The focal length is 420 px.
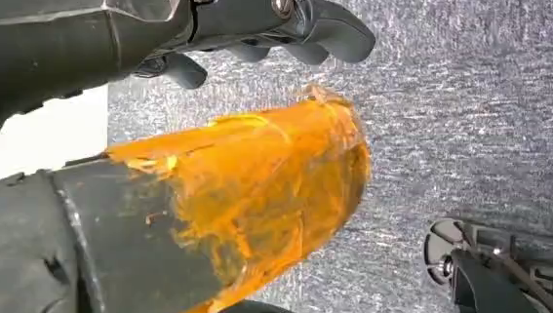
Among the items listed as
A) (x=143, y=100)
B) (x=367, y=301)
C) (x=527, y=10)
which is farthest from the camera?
(x=143, y=100)

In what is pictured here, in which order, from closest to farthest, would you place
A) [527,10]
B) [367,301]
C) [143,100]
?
1. [527,10]
2. [367,301]
3. [143,100]

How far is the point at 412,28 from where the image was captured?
0.60 metres

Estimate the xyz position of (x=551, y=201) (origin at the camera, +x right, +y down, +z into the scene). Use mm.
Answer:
(316, 52, 492)

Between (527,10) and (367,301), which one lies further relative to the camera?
(367,301)

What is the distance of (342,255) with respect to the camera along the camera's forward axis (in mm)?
692

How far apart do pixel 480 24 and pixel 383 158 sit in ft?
0.71

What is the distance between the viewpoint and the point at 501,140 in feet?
1.72

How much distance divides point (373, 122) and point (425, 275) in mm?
234

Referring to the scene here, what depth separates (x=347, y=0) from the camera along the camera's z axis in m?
0.67

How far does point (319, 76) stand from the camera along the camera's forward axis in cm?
70.6

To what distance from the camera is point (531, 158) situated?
1.655 feet

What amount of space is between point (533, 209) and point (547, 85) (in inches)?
5.69

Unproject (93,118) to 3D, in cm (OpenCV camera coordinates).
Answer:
(-54.5, -11.3, 121.4)

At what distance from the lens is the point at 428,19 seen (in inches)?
22.82

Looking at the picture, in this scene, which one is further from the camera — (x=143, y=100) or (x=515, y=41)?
(x=143, y=100)

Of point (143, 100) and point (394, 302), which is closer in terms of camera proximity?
point (394, 302)

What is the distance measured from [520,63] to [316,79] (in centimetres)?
30.1

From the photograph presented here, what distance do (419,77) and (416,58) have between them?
2.6 cm

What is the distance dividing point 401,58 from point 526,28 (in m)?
0.15

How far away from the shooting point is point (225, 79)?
34.04 inches

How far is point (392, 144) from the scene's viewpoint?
62.4cm

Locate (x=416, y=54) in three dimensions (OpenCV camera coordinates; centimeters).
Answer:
(19.4, -14.2, 59.2)
